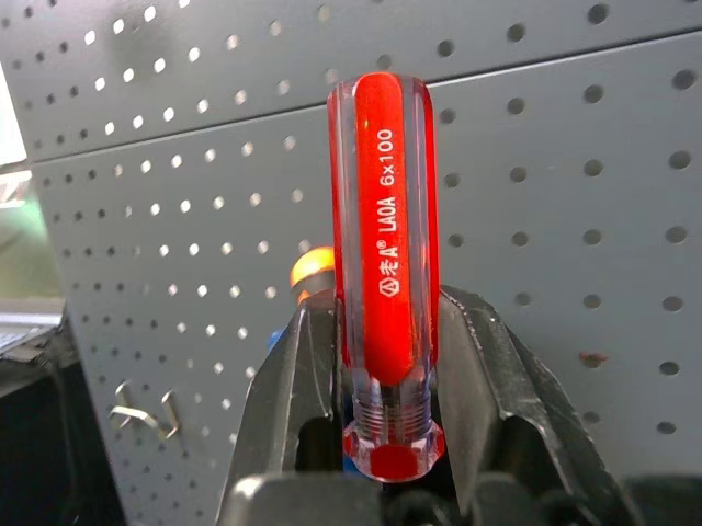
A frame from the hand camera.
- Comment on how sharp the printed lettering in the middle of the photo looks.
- The printed lettering is in focus and easy to read.
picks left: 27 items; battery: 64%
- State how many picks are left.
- There are 27 items left to pick.
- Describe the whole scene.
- A dark gripper holds a tool with a red and clear handle in front of a grey perforated panel. A yellow-orange rounded end of another object shows just behind it. A metal hook is attached to the panel at the lower left.
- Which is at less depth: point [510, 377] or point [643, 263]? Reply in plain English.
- Going with point [510, 377].
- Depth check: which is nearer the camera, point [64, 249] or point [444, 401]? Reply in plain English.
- Pretty sure it's point [444, 401].
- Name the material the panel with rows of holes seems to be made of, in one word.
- Metal
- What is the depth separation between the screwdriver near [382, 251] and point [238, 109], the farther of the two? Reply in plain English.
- 11.9 centimetres more distance.
